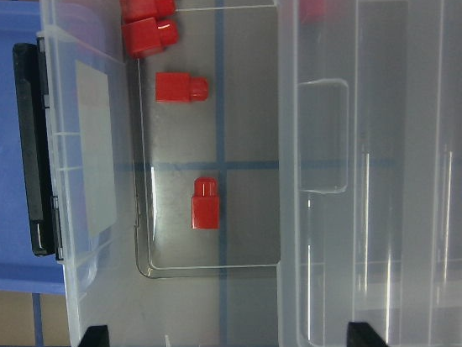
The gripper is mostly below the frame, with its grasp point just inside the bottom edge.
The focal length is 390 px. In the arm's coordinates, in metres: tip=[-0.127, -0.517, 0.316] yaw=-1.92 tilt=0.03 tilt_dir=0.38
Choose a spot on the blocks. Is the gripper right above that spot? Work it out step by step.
Blocks: at (205, 202)
Going straight down, the gripper lands at: (212, 220)
Offset right in the picture ≈ -0.008 m
Offset up in the picture ≈ 0.019 m
Picture right, in the arm's axes = (cos(yaw), sin(yaw)) = (cos(-1.92), sin(-1.92)) = (-0.342, -0.940)
Picture up, in the arm's axes = (-sin(yaw), cos(yaw)) = (0.940, -0.342)
Move = offset right · picture right + offset up · picture up = -0.008 · (-0.342, -0.940) + 0.019 · (0.940, -0.342) = (0.021, 0.001) m
Target = tip + move = (-0.127, -0.517) + (0.021, 0.001) = (-0.106, -0.516) m
Distance to move = √(0.021² + 0.001²) = 0.021 m
Lined up (within 0.02 m)? 0.021 ≥ 0.02, so no
